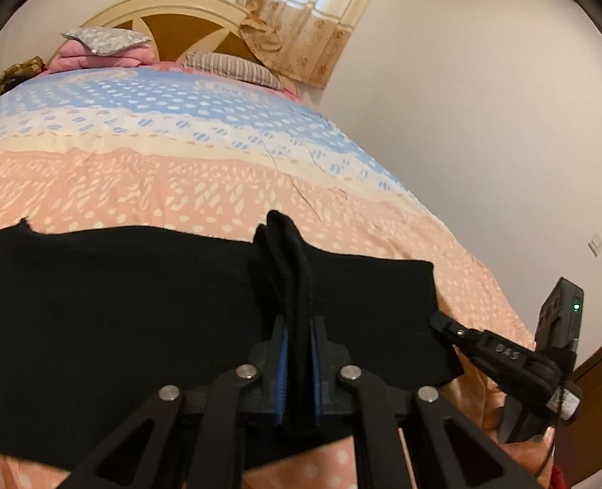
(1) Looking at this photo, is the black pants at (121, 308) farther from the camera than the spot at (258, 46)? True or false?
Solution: False.
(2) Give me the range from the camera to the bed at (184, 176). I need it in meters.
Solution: Somewhere near 0.265 meters.
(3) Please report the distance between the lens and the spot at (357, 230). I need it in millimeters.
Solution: Roughly 317 millimeters.
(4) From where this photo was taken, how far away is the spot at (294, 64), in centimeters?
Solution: It's about 146.3 centimeters away.
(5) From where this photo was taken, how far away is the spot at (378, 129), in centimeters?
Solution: Around 176.6 centimeters.
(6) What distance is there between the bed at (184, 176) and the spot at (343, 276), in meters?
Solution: Roughly 0.211 meters in a straight line.
